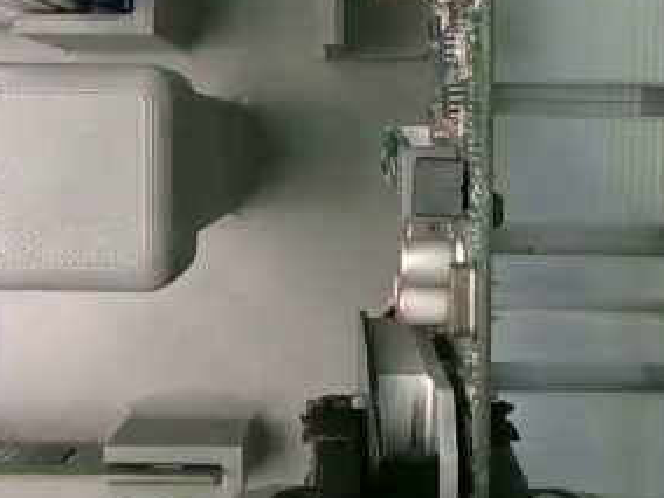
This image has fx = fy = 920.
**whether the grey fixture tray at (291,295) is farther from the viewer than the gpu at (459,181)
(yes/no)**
Yes

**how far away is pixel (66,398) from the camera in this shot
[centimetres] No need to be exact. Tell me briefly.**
The distance between the lens and pixel (66,398) is 27 centimetres.

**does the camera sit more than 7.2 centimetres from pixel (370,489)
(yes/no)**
Yes

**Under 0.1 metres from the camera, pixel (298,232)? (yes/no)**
No

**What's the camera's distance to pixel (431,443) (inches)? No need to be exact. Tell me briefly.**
Pixel (431,443) appears at a camera distance of 5 inches.

